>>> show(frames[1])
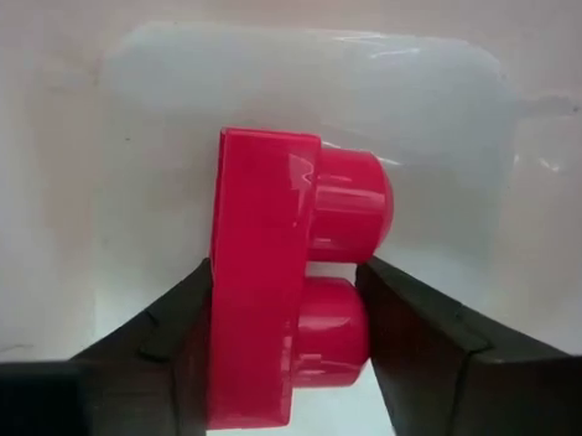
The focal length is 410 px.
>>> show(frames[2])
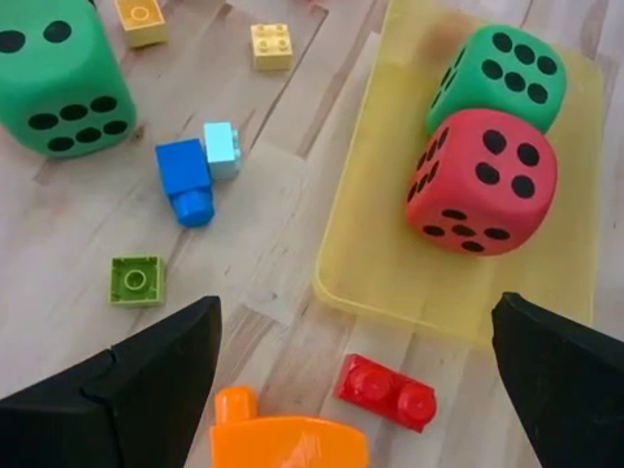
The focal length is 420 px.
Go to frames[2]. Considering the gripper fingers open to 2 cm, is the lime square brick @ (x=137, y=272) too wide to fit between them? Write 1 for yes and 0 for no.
1

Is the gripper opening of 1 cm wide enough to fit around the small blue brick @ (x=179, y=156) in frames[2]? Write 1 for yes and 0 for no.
0

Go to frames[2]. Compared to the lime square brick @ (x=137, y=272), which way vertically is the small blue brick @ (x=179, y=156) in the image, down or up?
Up.

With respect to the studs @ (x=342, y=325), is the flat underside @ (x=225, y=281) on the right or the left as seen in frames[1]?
Left.

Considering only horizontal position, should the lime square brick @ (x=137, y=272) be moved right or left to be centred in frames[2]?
Right.

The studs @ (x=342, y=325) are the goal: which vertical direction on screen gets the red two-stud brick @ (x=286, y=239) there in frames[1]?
Down.

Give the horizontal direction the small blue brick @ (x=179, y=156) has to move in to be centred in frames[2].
Right.

